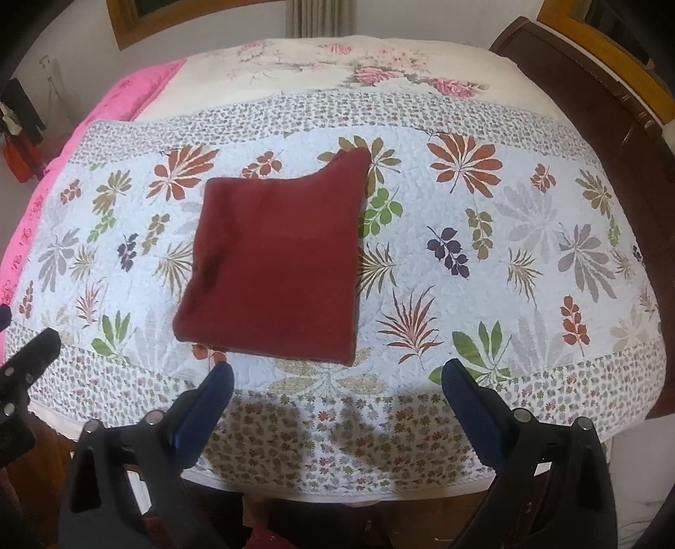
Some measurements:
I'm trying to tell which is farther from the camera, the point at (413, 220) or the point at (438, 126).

the point at (438, 126)

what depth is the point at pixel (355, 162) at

15.9 in

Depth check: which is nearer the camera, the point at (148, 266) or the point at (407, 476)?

the point at (407, 476)

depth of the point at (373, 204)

14.9 in

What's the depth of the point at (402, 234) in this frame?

14.2 in

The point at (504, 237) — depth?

14.0 in

